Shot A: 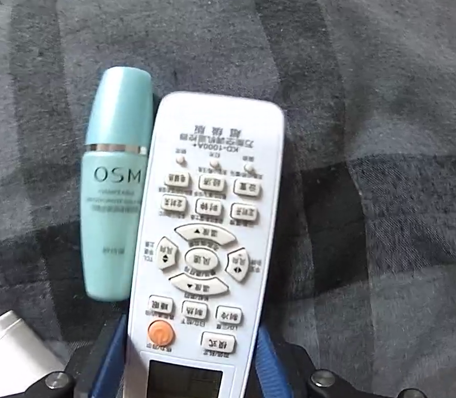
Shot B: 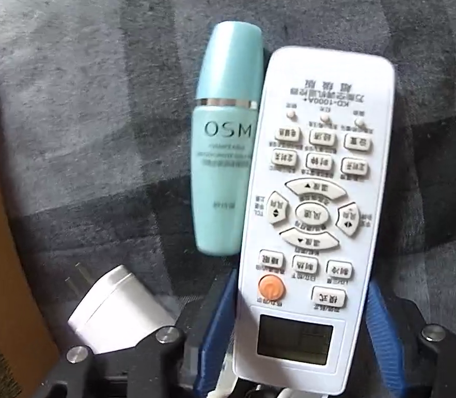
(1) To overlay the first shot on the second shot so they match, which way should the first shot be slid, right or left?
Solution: Right
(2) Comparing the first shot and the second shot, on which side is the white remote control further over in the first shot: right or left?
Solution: Left
